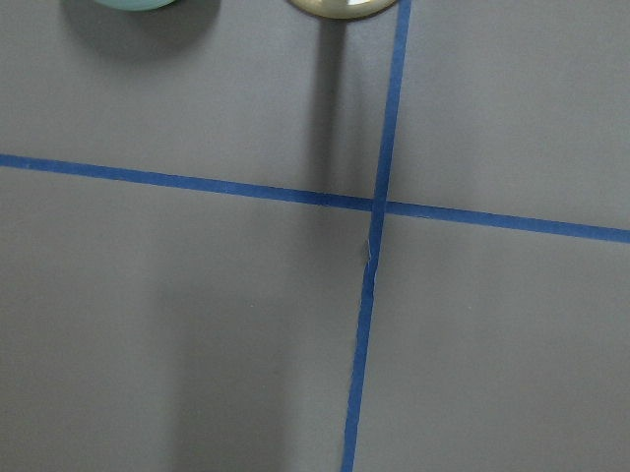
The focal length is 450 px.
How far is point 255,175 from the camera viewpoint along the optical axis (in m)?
0.363

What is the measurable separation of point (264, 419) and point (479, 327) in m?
0.180

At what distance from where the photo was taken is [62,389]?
0.358 m

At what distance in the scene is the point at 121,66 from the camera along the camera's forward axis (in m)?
0.373

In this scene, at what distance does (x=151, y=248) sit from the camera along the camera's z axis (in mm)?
363

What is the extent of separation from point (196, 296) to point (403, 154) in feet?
0.649

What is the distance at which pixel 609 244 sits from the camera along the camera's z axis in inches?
13.78

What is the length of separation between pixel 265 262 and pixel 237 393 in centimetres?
10.4

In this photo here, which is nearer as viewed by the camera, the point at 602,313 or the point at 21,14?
the point at 602,313

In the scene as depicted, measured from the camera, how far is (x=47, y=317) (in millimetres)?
362

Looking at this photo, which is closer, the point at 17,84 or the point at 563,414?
the point at 563,414

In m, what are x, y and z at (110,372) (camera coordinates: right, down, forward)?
(-0.161, 0.108, 0.357)

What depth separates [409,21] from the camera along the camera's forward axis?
1.204 feet

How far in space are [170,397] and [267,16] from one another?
0.315 meters

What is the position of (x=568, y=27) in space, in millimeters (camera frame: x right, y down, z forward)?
(201, -166, 362)

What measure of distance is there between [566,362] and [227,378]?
0.852 feet

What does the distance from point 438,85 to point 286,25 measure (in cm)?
13.2

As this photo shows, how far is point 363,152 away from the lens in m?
0.361

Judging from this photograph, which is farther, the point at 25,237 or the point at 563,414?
the point at 25,237

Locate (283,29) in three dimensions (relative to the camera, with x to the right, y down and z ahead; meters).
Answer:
(-0.026, -0.167, 0.370)

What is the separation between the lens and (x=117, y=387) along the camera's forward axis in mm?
356
